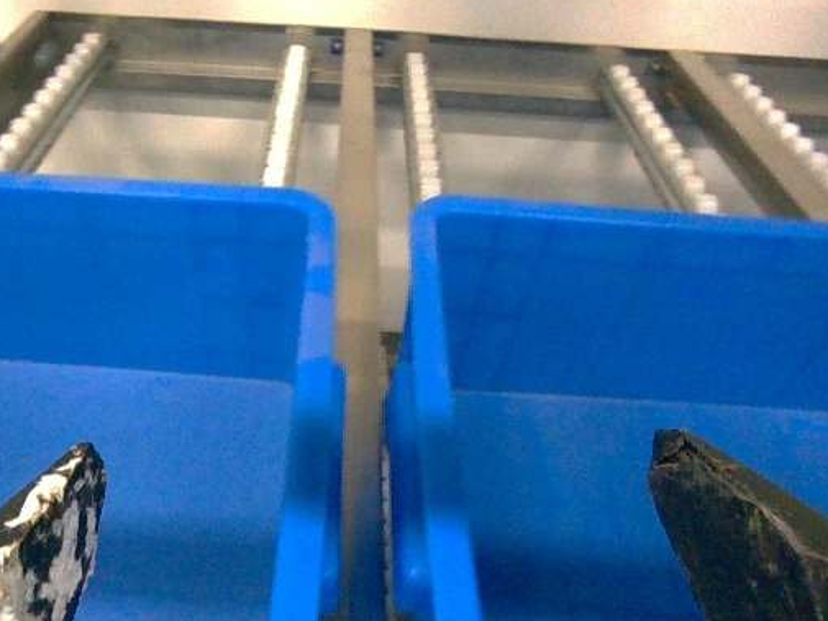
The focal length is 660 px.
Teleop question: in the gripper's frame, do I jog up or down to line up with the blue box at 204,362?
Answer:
down
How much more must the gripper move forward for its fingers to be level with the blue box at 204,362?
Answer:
0.305 m
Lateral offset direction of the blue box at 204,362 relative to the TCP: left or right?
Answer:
left
